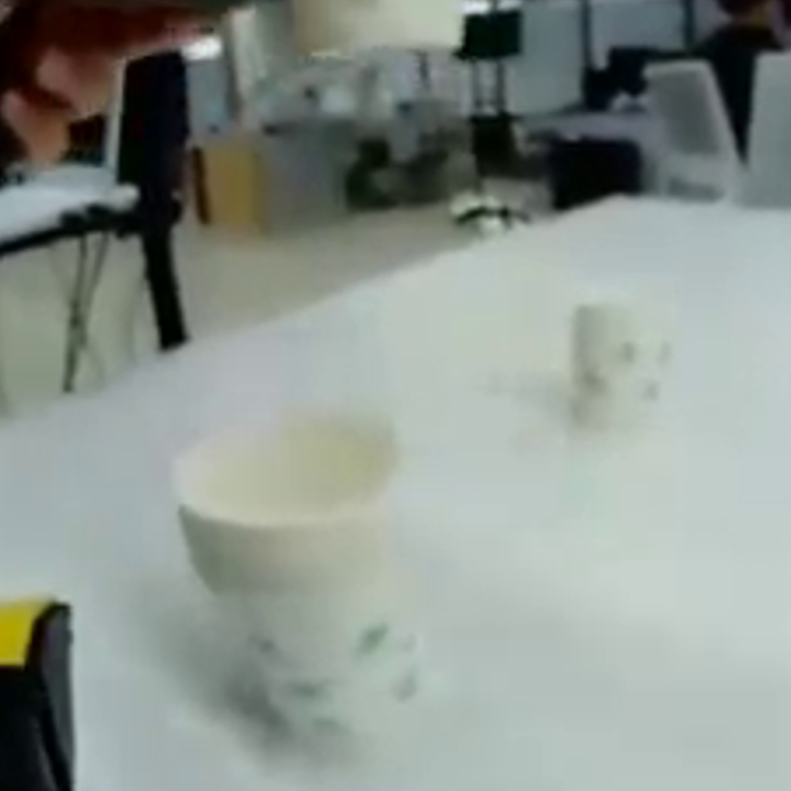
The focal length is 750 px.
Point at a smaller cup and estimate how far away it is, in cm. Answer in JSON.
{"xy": [617, 341], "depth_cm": 42.4}
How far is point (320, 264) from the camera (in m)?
4.355
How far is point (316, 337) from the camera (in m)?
0.666
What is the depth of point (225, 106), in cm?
557.5
